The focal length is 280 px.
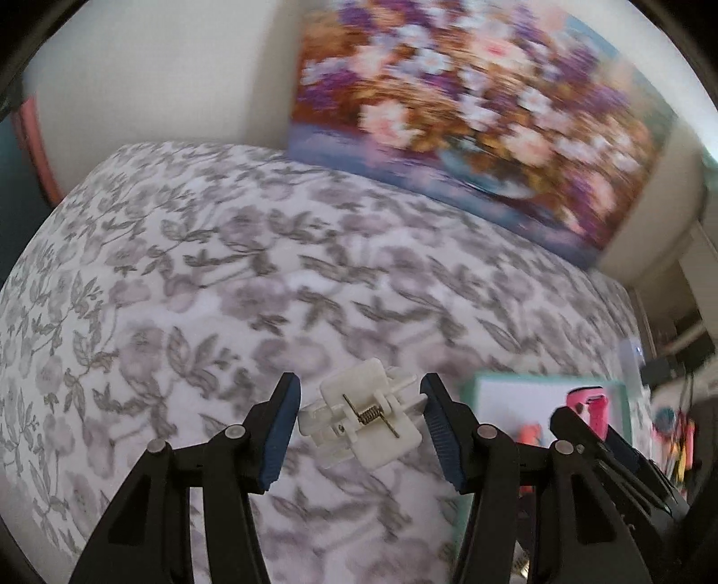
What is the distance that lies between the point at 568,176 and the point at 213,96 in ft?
2.115

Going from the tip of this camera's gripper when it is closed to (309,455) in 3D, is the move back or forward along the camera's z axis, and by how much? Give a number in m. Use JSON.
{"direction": "forward", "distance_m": 0.069}

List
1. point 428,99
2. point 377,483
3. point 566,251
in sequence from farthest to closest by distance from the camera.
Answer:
point 566,251
point 428,99
point 377,483

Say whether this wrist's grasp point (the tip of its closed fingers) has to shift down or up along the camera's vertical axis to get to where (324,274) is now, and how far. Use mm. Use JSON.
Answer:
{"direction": "up", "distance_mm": 71}

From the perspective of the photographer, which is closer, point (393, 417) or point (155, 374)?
point (393, 417)

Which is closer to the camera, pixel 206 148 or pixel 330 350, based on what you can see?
pixel 330 350

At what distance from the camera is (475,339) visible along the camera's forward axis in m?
0.278

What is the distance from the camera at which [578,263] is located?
1.278ft

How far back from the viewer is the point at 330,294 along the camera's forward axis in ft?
0.912

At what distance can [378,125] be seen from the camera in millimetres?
332

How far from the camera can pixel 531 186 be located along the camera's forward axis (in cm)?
33.0

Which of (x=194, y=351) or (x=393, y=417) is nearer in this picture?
(x=393, y=417)

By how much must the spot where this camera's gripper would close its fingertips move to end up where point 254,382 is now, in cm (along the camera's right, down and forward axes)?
(-8.9, 3.0, 9.1)

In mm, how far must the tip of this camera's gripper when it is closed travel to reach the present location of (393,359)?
128

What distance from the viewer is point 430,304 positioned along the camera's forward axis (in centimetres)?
29.2

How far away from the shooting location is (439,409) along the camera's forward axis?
0.088 meters

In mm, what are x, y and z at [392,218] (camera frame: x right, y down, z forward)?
(47, -121, 354)

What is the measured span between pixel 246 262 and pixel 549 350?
1.251 feet

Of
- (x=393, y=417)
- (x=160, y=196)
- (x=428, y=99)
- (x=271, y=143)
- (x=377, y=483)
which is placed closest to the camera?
(x=393, y=417)

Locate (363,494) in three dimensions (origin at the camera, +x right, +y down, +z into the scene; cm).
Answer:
(0.5, 15.1, 18.8)

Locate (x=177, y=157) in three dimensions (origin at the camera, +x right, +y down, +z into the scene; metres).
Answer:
(-0.340, -0.285, 0.380)

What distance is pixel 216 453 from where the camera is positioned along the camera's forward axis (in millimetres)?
61

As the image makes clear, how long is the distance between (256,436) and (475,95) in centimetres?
42.0

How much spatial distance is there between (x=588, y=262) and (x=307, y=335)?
0.511 meters

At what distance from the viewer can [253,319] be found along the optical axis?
0.252 m

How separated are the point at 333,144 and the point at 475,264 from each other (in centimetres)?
27.3

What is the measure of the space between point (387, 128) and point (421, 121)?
5.0cm
